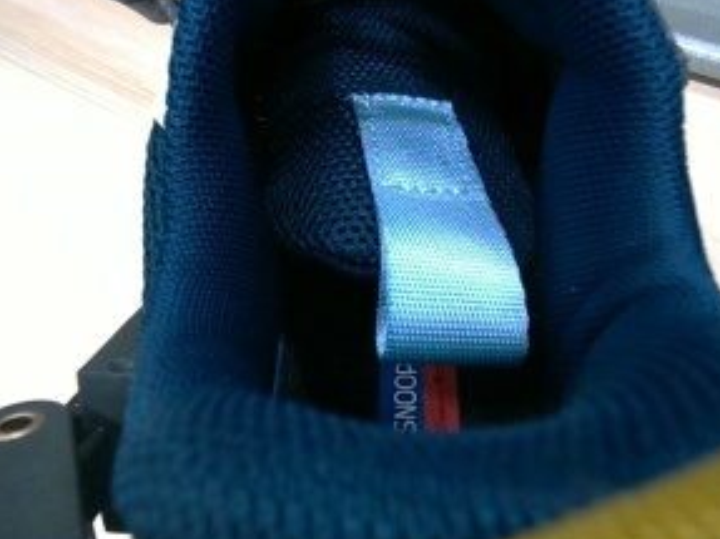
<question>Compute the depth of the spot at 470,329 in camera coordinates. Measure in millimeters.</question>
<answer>75 millimeters</answer>
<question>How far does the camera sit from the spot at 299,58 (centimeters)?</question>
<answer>8.9 centimeters</answer>
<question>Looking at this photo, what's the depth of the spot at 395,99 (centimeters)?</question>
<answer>8.6 centimeters</answer>
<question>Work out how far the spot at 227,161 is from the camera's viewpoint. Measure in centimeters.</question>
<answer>7.3 centimeters</answer>
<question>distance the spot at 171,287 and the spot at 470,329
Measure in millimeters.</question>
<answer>40 millimeters</answer>
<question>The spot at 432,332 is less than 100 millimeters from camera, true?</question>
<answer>yes</answer>
